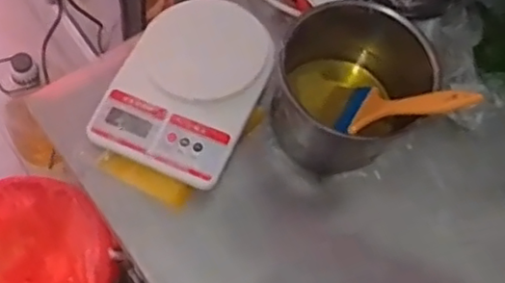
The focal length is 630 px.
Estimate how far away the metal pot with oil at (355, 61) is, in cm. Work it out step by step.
Edges: (352, 0), (352, 170)
Physical size ≈ 17.8 cm
Size in the image = 170 - 0 = 170 px
Depth = focal length × physical size / size in the image = 630 × 17.8 / 170 = 66.0 cm
